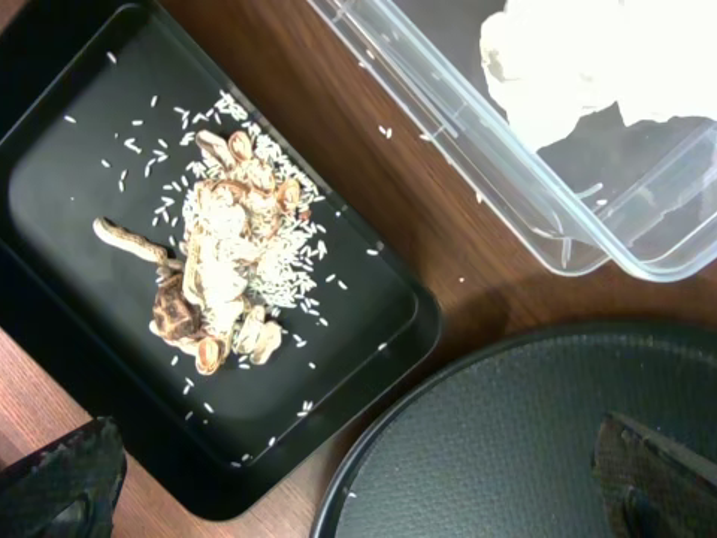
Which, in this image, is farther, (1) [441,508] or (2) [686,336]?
(1) [441,508]

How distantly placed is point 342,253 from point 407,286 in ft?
0.141

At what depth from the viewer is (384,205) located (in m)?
0.288

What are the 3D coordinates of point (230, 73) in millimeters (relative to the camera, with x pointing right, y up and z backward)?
(-74, 114, -283)

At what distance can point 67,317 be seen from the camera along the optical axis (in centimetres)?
30.0

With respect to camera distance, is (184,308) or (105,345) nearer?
(184,308)

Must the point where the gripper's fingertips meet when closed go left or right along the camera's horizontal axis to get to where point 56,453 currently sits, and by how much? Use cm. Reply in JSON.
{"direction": "left", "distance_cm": 4.8}

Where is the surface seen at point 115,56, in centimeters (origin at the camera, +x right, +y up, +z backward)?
(-14.2, 12.4, -28.2)

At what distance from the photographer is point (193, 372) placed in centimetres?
30.2

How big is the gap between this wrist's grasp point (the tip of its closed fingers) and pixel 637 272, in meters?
0.142

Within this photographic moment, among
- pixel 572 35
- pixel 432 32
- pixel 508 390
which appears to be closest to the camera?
pixel 572 35

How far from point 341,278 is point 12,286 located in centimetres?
19.6

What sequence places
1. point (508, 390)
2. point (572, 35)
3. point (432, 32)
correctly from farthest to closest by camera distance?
point (508, 390)
point (432, 32)
point (572, 35)

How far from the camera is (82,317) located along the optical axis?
0.302 metres

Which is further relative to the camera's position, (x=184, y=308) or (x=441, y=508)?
(x=441, y=508)

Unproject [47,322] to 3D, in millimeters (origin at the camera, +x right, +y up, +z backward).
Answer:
(-186, -32, -290)

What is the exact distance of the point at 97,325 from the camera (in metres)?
0.302

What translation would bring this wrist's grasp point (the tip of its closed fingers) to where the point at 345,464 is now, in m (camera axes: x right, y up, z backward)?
(-0.008, -0.089, -0.209)

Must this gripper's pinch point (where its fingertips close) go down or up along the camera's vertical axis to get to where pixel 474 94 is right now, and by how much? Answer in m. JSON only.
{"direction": "up", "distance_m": 0.098}

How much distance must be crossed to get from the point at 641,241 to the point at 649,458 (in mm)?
230

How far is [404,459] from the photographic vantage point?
0.305 m

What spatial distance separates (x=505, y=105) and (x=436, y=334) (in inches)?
5.02

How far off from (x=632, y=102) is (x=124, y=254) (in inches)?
11.60

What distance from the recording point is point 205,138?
0.282m

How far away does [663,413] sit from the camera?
290 mm

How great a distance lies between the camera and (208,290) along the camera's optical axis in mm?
278

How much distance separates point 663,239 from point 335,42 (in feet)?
0.654
